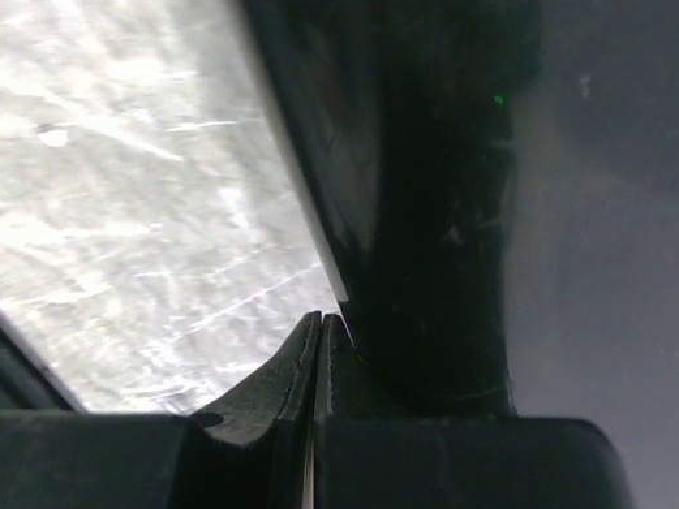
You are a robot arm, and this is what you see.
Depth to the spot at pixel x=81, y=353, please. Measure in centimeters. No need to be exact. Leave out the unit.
27
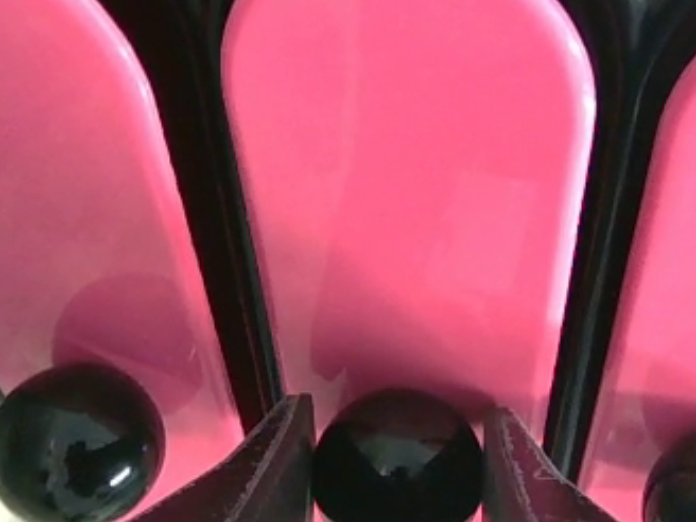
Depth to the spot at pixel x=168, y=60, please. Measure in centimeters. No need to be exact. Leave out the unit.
12
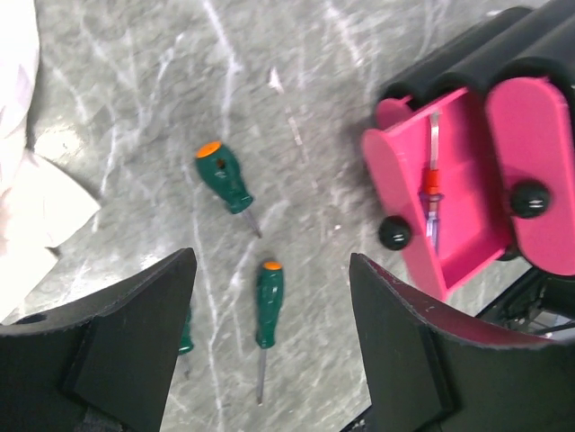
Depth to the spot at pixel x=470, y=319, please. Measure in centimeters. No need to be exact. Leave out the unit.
8
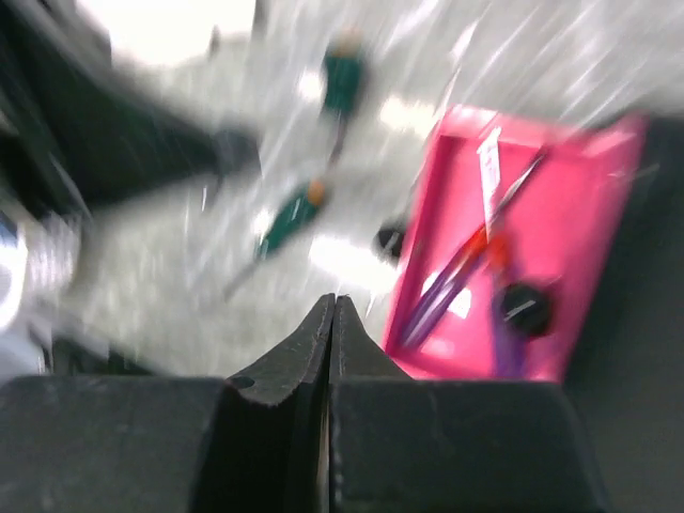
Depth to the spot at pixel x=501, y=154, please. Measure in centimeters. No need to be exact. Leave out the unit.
26
